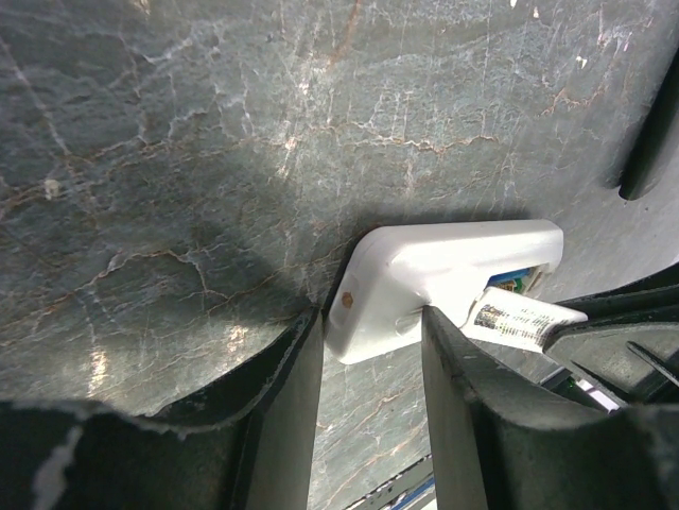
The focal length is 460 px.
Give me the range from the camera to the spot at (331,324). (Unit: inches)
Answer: approximately 5.8in
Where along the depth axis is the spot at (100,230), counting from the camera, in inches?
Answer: approximately 3.6in
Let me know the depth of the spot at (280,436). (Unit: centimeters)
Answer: approximately 8.1cm
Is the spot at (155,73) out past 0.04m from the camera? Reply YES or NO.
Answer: YES
